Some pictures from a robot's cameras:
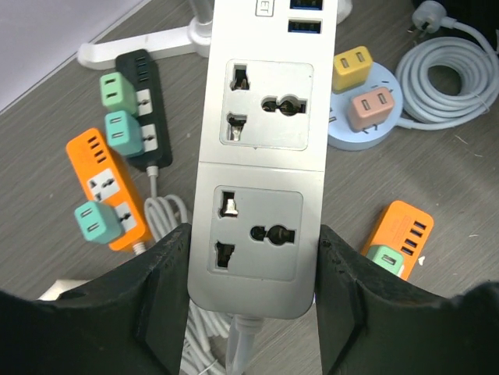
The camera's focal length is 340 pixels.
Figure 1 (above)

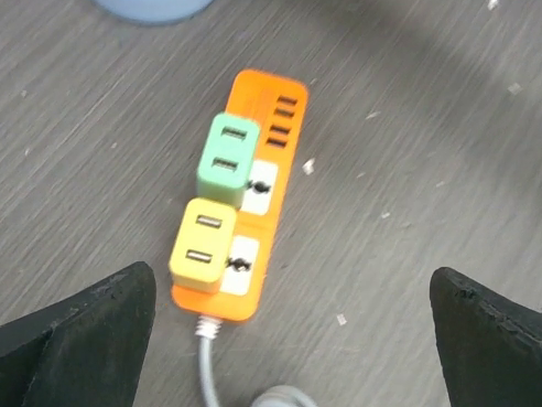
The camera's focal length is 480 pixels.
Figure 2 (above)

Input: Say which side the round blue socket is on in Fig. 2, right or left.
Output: Left
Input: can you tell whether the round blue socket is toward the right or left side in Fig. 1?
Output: Right
